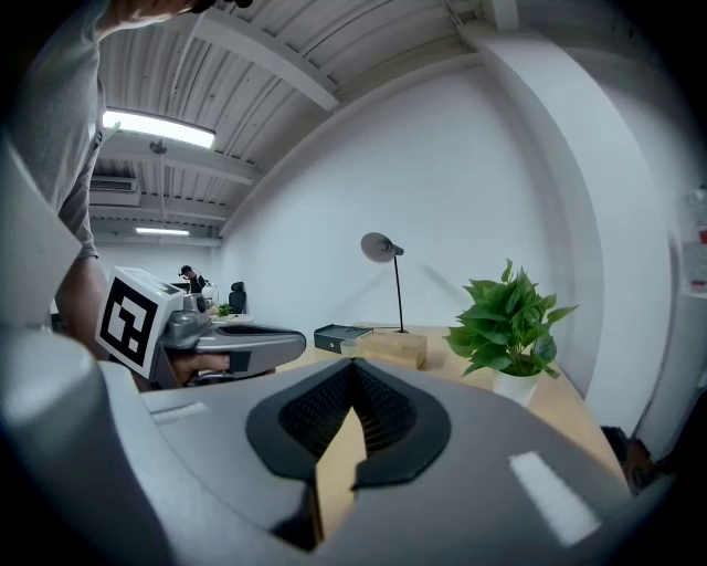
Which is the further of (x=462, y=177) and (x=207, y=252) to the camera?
(x=207, y=252)

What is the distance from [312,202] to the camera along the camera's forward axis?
4.645 feet

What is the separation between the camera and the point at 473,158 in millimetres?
694

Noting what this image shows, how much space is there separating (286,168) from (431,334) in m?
2.084

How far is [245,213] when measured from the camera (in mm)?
2291

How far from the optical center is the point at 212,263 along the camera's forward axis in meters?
3.445

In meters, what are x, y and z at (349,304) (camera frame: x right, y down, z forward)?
(-0.011, 0.199, 1.249)

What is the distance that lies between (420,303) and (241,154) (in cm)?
264.7

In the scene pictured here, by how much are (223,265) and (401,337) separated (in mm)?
3950

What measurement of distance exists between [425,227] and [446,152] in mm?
488

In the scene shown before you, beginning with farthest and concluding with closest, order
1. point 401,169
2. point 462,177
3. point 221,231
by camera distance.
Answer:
point 221,231 → point 401,169 → point 462,177

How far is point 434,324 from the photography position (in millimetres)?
903

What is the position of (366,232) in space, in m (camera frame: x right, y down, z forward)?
(0.104, -0.313, 1.128)

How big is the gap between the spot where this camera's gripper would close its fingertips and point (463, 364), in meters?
0.575

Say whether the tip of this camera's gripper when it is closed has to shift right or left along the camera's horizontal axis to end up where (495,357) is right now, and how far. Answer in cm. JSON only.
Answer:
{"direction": "right", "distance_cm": 26.3}

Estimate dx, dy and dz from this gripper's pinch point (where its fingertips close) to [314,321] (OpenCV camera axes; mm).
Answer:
(-331, 341, 1385)

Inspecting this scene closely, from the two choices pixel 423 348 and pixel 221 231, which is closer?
pixel 423 348

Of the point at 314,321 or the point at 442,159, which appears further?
the point at 314,321

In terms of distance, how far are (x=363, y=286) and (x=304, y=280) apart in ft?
2.096

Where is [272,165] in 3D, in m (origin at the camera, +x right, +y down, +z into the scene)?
(-0.937, -1.345, 1.665)

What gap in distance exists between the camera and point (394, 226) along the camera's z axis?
1006 mm

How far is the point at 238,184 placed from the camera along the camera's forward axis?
2270 millimetres

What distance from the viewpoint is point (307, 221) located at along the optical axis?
1457mm

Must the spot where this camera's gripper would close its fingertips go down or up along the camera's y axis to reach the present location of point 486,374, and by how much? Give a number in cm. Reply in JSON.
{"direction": "down", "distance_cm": 24.1}

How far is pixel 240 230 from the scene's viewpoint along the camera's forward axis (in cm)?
244.1

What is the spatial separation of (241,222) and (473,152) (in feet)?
9.987

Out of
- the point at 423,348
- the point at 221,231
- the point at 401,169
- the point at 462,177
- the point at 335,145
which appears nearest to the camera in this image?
the point at 423,348
